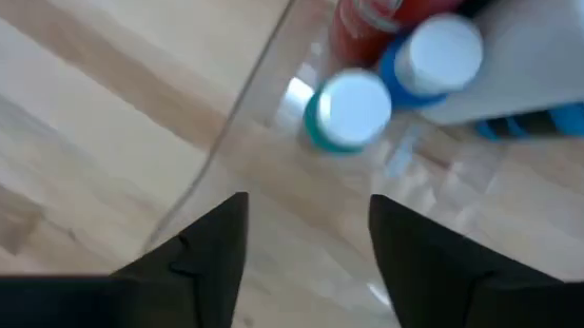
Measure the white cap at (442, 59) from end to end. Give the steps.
True size ≈ 2.8 cm
Endpoints: (414, 31), (467, 84)
Apparent size = √((467 − 414)² + (84 − 31)²) = 75 px
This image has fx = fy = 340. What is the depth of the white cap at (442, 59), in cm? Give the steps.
Depth = focal length × true size ÷ apparent size = 340 × 2.8 ÷ 75 = 12.7 cm
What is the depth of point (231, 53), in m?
0.23
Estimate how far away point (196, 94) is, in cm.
23.0
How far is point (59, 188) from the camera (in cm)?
23.3
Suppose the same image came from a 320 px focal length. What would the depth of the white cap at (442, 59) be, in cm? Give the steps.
Depth = focal length × true size ÷ apparent size = 320 × 2.8 ÷ 75 = 11.9 cm
